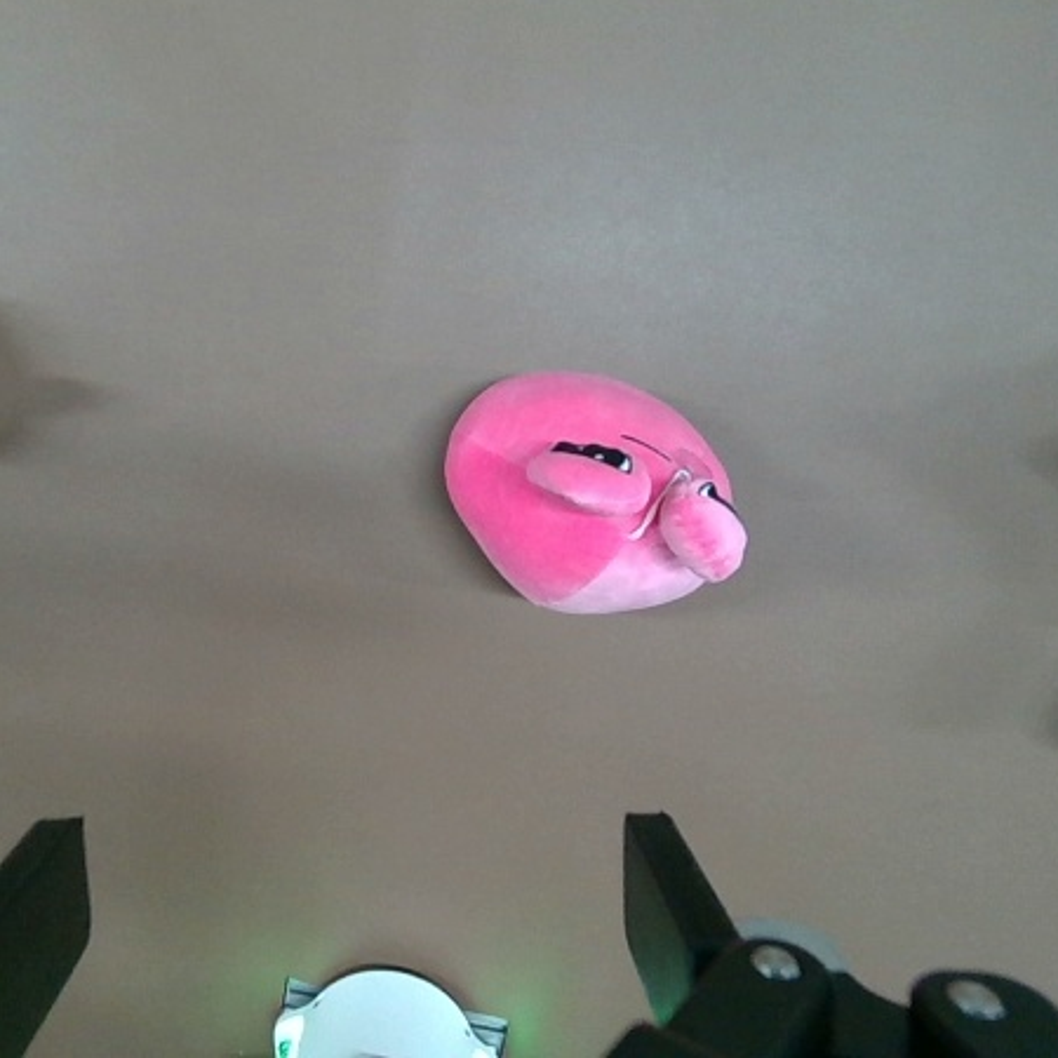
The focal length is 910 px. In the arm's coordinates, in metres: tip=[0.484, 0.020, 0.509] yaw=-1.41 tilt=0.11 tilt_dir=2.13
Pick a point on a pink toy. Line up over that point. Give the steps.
Pink toy: at (586, 487)
Where the gripper would land: (462, 485)
Offset right in the image ≈ 0.068 m
Offset up in the image ≈ 0.014 m
Image right, in the arm's axes = (cos(yaw), sin(yaw)) = (cos(-1.41), sin(-1.41)) = (0.160, -0.987)
Image up, in the arm's axes = (-sin(yaw), cos(yaw)) = (0.987, 0.160)
Move = offset right * image right + offset up * image up = 0.068 * (0.160, -0.987) + 0.014 * (0.987, 0.160) = (0.025, -0.065) m
New position = tip + move = (0.484, 0.020) + (0.025, -0.065) = (0.509, -0.045) m
Distance to move = sqrt(0.025^2 + (-0.065)^2) = 0.070 m
Lined up before the move (within 0.02 m)? 0.070 >= 0.02, so no
